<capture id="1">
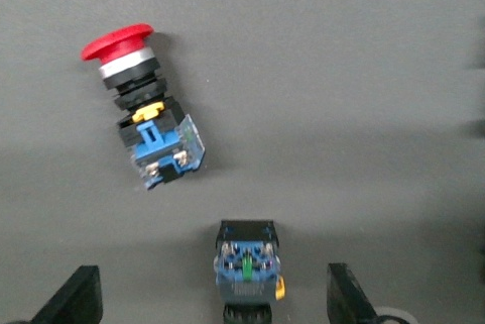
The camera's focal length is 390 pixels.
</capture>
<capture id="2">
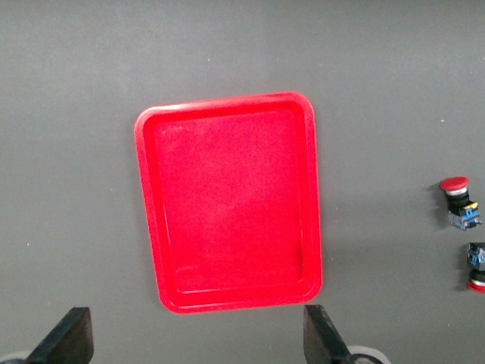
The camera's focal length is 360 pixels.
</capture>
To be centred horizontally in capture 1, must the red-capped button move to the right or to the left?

right

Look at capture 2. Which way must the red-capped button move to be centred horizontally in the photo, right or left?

left

